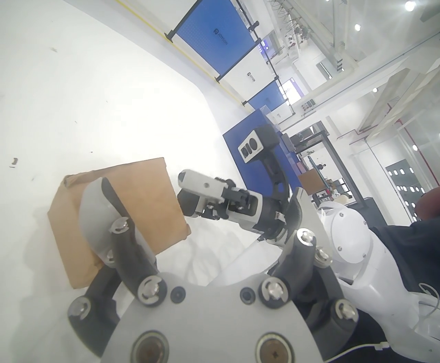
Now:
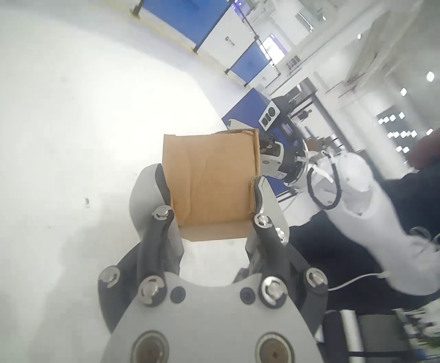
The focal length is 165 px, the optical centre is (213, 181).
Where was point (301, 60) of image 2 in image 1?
[316, 104]
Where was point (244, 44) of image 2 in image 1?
[264, 82]
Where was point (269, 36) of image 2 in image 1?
[289, 79]
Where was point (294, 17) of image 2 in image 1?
[314, 66]
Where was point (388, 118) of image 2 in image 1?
[397, 172]
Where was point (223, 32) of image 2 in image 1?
[246, 68]
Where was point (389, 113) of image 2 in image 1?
[398, 168]
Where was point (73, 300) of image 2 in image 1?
out of view
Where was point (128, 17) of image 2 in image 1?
[162, 40]
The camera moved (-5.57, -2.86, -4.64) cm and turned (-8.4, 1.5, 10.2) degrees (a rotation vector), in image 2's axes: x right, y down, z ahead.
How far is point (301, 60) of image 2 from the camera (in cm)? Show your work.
In image 1: (316, 104)
Lens distortion: too large to triangulate
Depth by eye ≈ 474.3 cm
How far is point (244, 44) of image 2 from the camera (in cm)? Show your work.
In image 1: (264, 82)
Lens distortion: too large to triangulate
Depth by eye ≈ 368.1 cm
